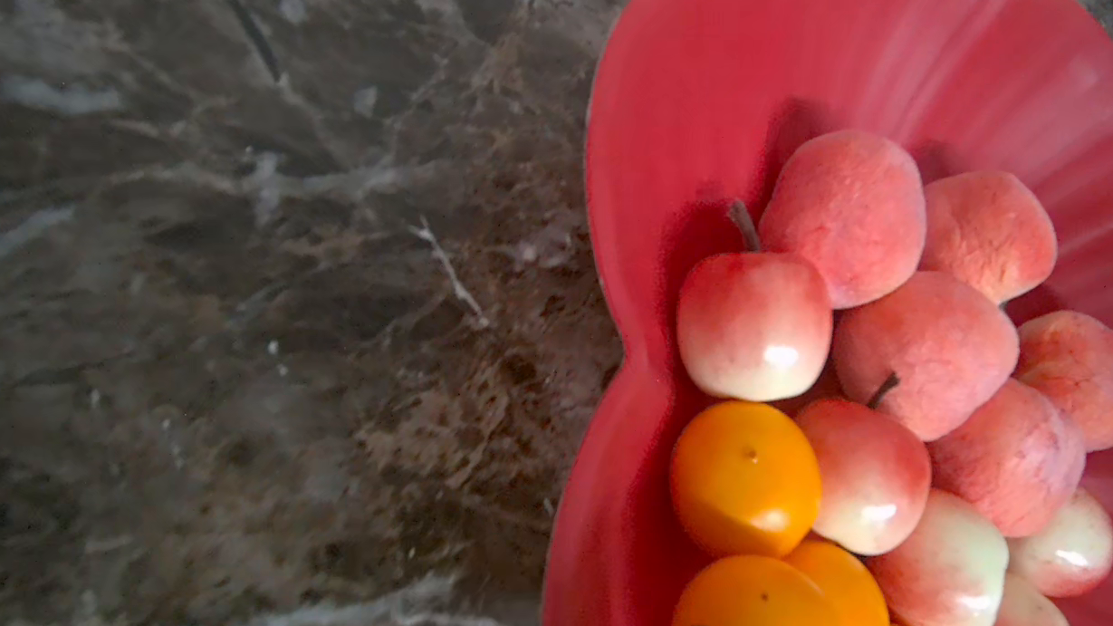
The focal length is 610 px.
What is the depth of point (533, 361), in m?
0.14
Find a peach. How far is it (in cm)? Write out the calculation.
Location: (842, 215)
Edge pixels: (789, 158), (915, 268)
Apparent size = √((915 − 789)² + (268 − 158)²) = 167 px
Actual size ≈ 3.9 cm
Depth = focal length × actual size / apparent size = 610 × 3.9 / 167 = 14.2 cm
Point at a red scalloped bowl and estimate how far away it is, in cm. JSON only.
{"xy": [885, 30], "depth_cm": 16.2}
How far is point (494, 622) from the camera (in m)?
0.13
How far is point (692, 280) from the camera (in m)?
0.13
